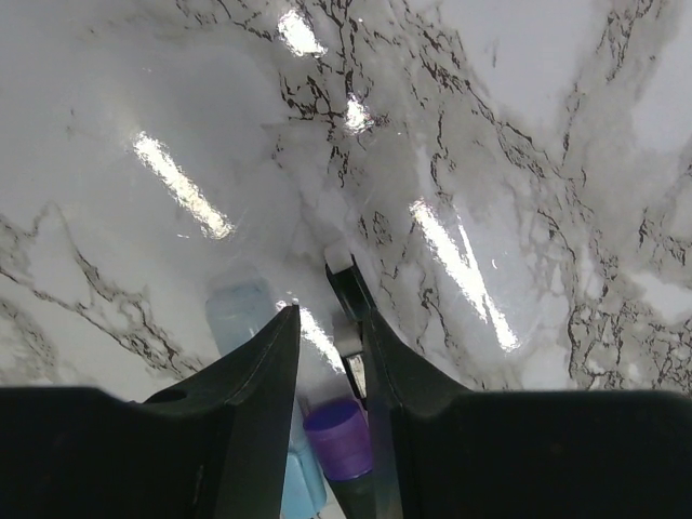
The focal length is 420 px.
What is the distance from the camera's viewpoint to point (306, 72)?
0.142 metres

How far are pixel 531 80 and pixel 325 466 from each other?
0.582 feet

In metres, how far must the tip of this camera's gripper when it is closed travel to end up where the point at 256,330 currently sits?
0.035

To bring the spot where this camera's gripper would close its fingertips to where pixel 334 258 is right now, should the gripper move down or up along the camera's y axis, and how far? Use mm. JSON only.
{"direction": "up", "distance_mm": 21}

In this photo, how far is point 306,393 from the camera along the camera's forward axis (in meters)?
0.190

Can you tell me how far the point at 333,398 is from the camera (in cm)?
19.2

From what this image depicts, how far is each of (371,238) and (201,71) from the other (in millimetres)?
83

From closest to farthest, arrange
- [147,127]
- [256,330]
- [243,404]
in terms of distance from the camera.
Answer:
[243,404] → [147,127] → [256,330]

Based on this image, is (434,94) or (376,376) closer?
(376,376)

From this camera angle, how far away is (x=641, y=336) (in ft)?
0.644

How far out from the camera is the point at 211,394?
0.076m

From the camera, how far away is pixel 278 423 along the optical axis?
108 mm

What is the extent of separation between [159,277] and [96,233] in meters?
0.027

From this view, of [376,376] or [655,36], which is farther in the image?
[655,36]

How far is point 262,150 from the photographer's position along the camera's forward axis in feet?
0.492

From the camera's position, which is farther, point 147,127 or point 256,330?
point 256,330

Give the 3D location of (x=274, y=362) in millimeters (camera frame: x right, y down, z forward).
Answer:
(-18, 23, 101)

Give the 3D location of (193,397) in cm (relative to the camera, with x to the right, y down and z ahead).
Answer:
(-2.7, 2.3, 7.4)

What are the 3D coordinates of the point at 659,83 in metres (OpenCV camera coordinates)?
(0.114, -0.067, 0.154)

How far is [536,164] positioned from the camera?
0.161m

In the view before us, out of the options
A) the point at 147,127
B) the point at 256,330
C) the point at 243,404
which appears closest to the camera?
the point at 243,404

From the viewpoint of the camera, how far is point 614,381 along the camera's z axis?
0.671ft

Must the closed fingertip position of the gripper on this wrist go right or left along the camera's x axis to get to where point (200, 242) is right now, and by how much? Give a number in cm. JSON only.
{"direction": "left", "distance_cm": 5.0}

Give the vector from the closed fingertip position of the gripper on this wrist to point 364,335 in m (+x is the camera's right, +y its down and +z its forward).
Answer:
(0.012, 0.004, -0.011)

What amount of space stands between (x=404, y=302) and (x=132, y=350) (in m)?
0.115

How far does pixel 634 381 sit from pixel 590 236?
0.281 ft

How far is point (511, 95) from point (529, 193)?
0.123 ft
